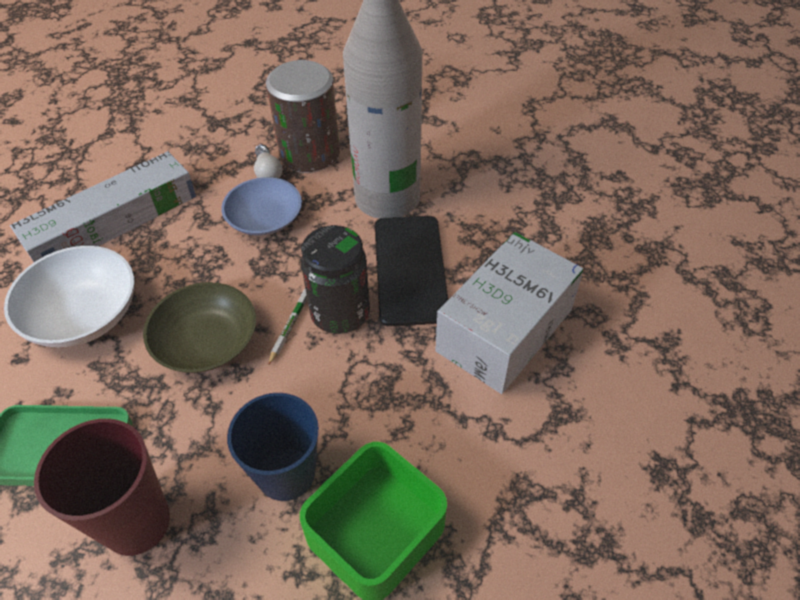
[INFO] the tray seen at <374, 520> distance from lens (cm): 57.6
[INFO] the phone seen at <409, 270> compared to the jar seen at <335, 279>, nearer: jar
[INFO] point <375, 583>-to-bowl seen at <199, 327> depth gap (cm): 19.1
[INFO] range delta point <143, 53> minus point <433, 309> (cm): 30.0
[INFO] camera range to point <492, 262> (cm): 66.6
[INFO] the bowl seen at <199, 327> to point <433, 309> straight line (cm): 23.3
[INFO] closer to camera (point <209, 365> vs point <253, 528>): point <253, 528>
